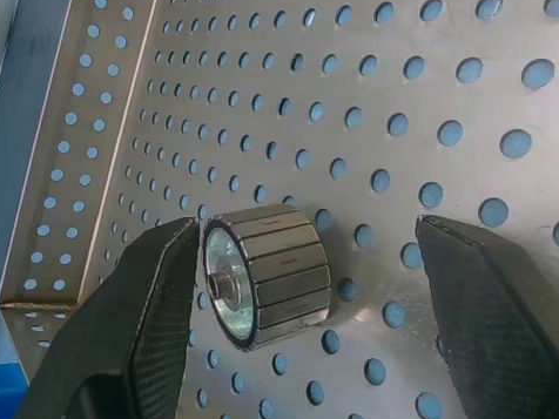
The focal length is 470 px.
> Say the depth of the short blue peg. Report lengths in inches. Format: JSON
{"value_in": null}
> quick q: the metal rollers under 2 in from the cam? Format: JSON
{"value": false}
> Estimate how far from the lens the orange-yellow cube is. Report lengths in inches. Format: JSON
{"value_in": null}
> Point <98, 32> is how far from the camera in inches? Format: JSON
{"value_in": 9}
